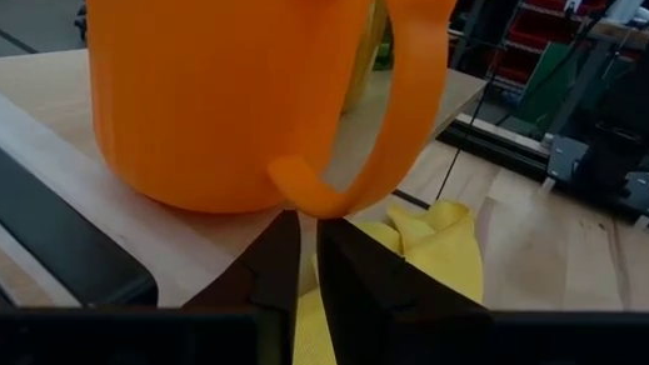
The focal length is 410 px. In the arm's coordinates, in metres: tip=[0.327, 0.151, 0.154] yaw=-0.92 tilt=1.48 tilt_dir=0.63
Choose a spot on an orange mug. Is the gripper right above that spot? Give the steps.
Orange mug: at (229, 10)
Where the gripper would land: (315, 234)
Gap right in the picture: about -0.031 m
Gap up in the picture: about 0.005 m
Picture right, in the arm's axes = (cos(yaw), sin(yaw)) = (cos(-0.92), sin(-0.92)) = (0.606, -0.796)
Picture up, in the arm's axes = (-sin(yaw), cos(yaw)) = (0.796, 0.606)
Move = gap right * picture right + gap up * picture up = -0.031 * (0.606, -0.796) + 0.005 * (0.796, 0.606) = (-0.015, 0.028) m
Goal = tip + move = (0.327, 0.151) + (-0.015, 0.028) = (0.312, 0.179) m
Length of the move = sqrt((-0.015)^2 + 0.028^2) = 0.032 m
Lined up (within 0.02 m)? 0.032 >= 0.02, so no
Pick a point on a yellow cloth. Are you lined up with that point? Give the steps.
Yellow cloth: at (432, 239)
Where the gripper would land: (315, 234)
Gap right in the picture: about 0.139 m
Gap up in the picture: about 0.183 m
Picture right, in the arm's axes = (cos(yaw), sin(yaw)) = (cos(-0.92), sin(-0.92)) = (0.606, -0.796)
Picture up, in the arm's axes = (-sin(yaw), cos(yaw)) = (0.796, 0.606)
Move = gap right * picture right + gap up * picture up = 0.139 * (0.606, -0.796) + 0.183 * (0.796, 0.606) = (0.230, 0.000) m
Goal = tip + move = (0.327, 0.151) + (0.230, 0.000) = (0.557, 0.151) m
Length of the move = sqrt(0.230^2 + 0.000^2) = 0.230 m
Lined up (within 0.02 m)? 0.230 >= 0.02, so no
